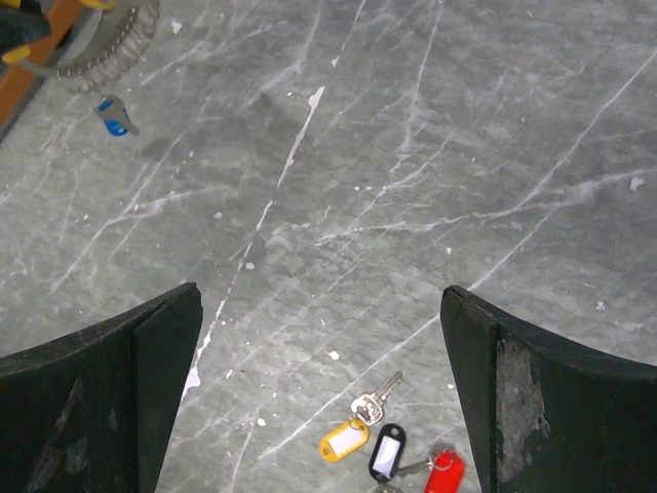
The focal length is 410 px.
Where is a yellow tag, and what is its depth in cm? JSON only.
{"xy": [350, 437], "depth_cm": 33.9}
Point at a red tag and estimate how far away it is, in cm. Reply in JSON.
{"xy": [448, 471], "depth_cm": 31.4}
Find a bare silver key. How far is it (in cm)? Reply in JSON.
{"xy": [368, 406], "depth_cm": 33.8}
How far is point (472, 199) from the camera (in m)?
0.324
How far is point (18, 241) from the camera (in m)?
0.461
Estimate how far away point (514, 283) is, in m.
0.312
